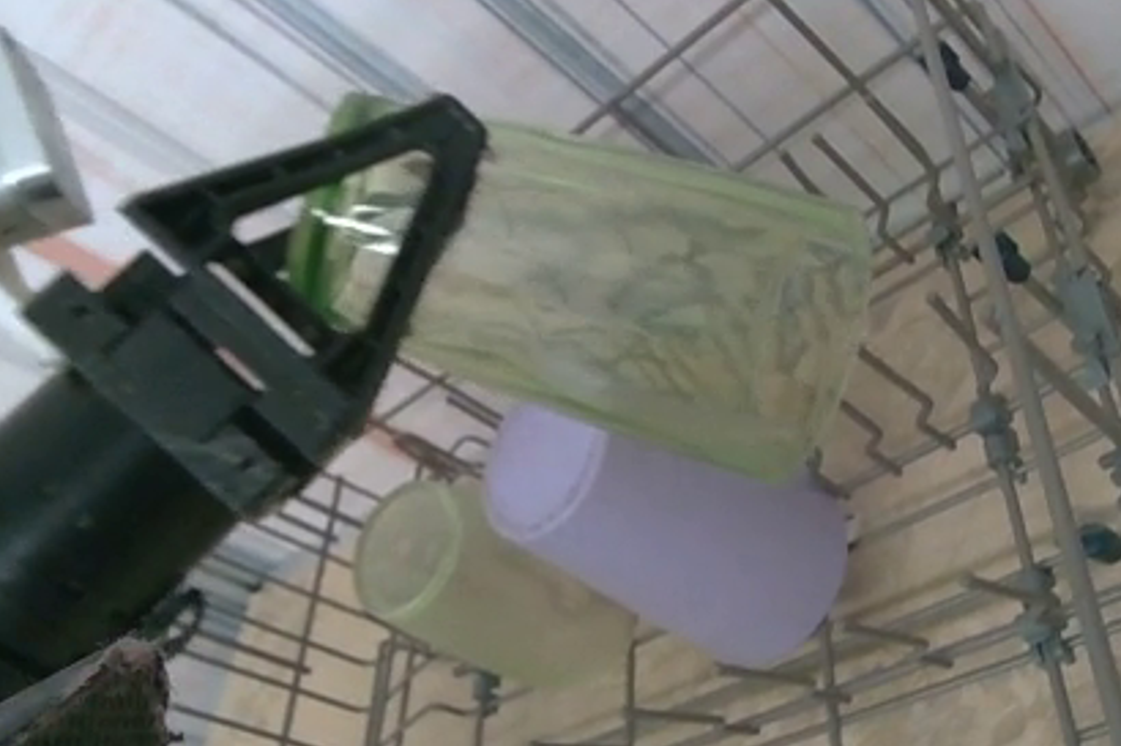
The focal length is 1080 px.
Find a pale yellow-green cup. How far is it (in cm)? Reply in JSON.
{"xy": [482, 591], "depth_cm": 42.7}
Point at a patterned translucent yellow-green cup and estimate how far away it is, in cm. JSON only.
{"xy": [619, 291], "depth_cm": 26.8}
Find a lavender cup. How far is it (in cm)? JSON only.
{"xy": [673, 536], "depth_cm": 36.7}
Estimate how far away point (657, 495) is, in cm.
36.1
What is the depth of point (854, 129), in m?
0.54
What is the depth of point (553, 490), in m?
0.35
